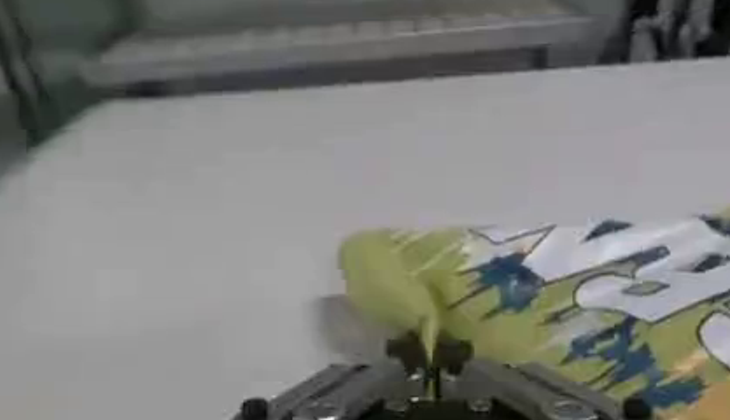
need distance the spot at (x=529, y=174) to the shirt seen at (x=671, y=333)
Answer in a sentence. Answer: As the crow flies, the spot at (x=529, y=174) to the shirt seen at (x=671, y=333) is 170 mm.
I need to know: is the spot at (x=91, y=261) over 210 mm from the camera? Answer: yes
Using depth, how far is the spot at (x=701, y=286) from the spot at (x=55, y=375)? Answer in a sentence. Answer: From the spot at (x=701, y=286) to the spot at (x=55, y=375) it is 296 mm.
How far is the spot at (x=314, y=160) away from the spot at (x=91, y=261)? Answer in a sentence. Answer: In the real scene, the spot at (x=314, y=160) and the spot at (x=91, y=261) are separated by 168 mm, point to point.
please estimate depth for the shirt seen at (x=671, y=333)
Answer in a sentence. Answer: The shirt seen at (x=671, y=333) appears at a camera distance of 237 mm.
